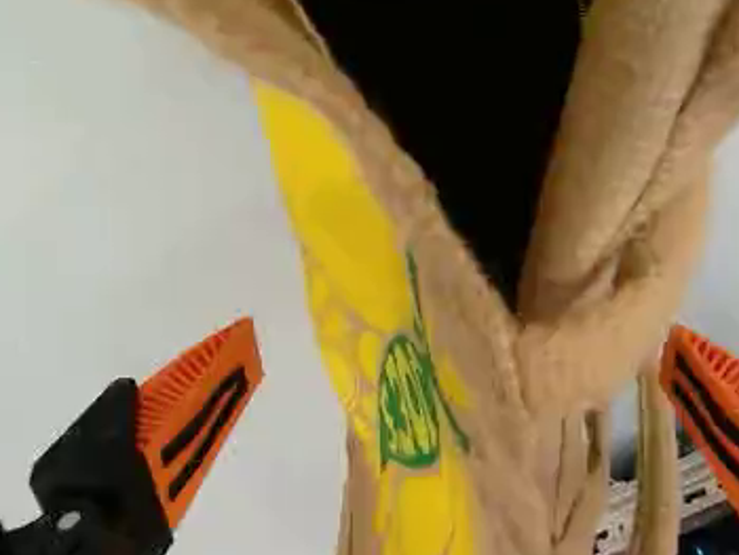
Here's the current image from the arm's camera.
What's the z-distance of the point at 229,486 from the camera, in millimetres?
About 558 mm.
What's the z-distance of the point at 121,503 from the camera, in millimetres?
About 99 mm.
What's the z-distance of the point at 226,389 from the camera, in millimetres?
About 137 mm.
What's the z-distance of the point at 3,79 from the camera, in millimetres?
About 338 mm.
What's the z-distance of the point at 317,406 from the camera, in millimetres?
About 477 mm.
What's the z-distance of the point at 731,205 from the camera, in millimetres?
About 336 mm.
